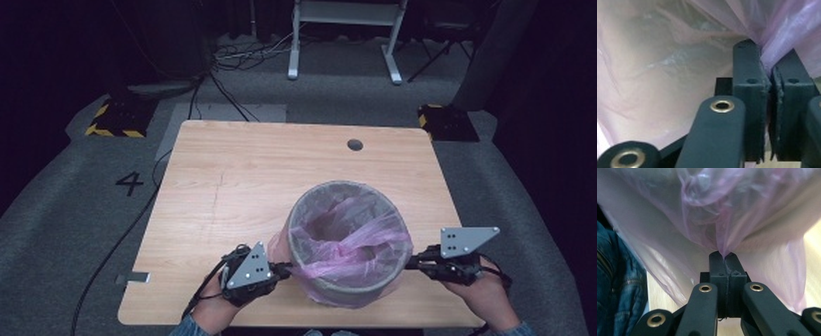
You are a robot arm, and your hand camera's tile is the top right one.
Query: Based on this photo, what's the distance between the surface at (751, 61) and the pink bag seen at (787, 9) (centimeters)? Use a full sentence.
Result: In the real scene, the surface at (751, 61) and the pink bag seen at (787, 9) are separated by 2.3 centimeters, point to point.
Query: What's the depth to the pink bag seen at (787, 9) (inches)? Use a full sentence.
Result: Along the camera's viewing axis, the pink bag seen at (787, 9) is 3.7 inches out.
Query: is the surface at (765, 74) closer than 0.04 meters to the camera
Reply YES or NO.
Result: NO.
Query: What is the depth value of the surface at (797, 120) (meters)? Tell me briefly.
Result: The surface at (797, 120) sits 0.082 meters from the camera.
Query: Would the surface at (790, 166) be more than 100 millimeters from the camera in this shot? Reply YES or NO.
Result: YES.
